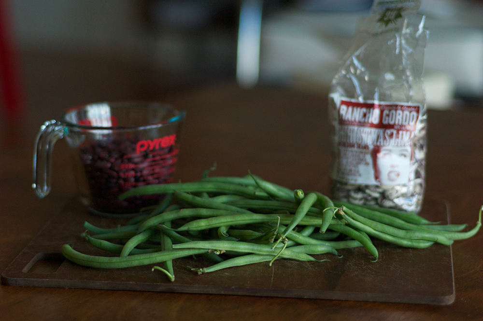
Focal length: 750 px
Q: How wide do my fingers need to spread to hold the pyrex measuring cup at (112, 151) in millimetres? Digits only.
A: 108
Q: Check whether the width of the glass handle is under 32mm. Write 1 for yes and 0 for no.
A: 1
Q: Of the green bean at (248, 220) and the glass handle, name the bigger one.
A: green bean
